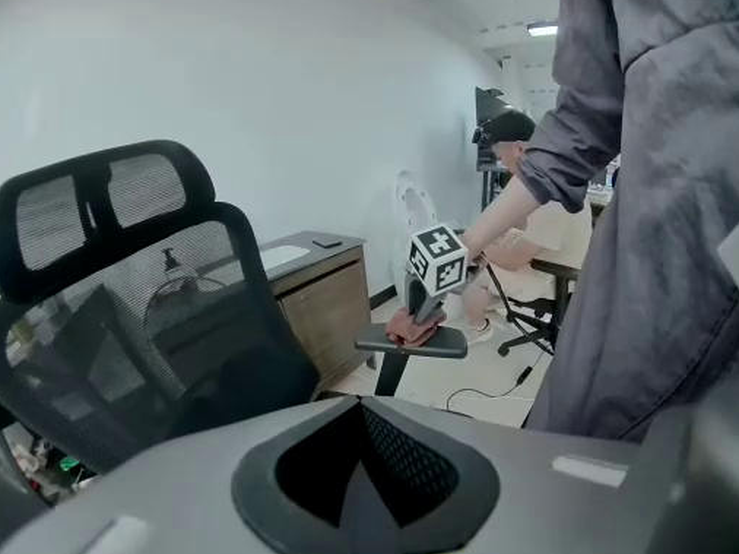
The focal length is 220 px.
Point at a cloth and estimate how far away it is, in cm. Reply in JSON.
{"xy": [403, 331], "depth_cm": 44.6}
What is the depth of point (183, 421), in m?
0.27
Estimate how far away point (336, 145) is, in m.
1.14
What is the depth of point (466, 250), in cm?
30.4
